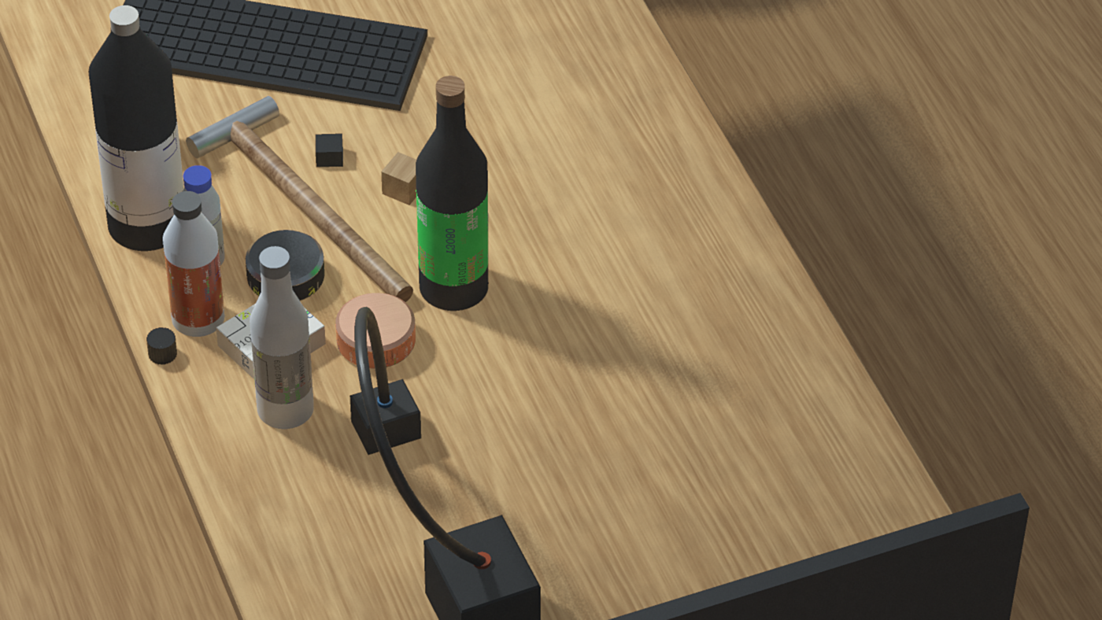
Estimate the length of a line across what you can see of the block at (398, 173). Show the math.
True size ≈ 5.5 cm
Edges: (398, 152), (398, 201)
Size in pixels = 201 − 152 = 49 px
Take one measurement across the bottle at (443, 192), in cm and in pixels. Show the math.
True size ≈ 7.4 cm
Edges: (416, 193), (487, 192)
Size in pixels = √((487 − 416)² + (193 − 192)²) = 71 px
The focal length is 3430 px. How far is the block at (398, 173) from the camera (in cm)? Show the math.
Depth = focal length × true size / size in pixels = 3430 × 5.5 / 49 = 385.0 cm
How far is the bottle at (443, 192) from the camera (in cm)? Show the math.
Depth = focal length × true size / size in pixels = 3430 × 7.4 / 71 = 357.5 cm
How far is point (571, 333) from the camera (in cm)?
369.4
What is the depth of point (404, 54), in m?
3.96
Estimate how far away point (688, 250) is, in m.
3.78
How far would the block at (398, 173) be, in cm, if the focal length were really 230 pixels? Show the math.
Depth = focal length × true size / size in pixels = 230 × 5.5 / 49 = 25.8 cm
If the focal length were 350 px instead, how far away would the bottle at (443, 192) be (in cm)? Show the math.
Depth = focal length × true size / size in pixels = 350 × 7.4 / 71 = 36.5 cm
